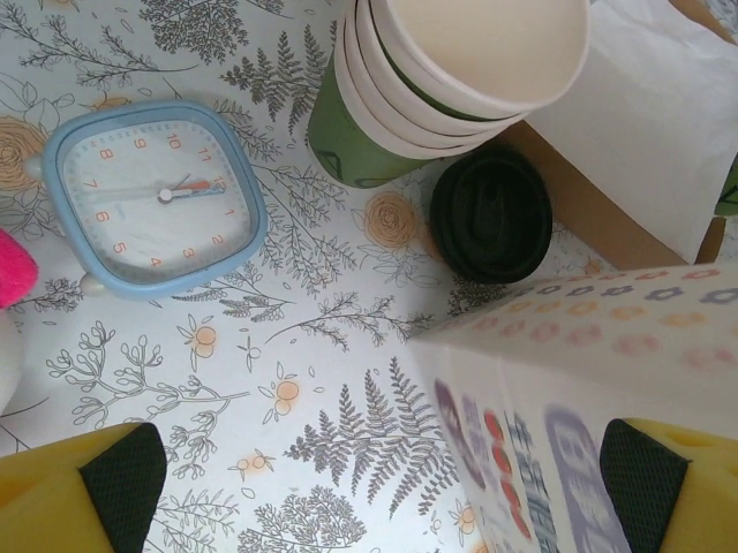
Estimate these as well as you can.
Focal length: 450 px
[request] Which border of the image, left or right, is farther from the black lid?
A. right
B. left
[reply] B. left
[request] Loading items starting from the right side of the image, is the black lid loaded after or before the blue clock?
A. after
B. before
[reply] B. before
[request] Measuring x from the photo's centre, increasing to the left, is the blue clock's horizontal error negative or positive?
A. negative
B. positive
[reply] B. positive
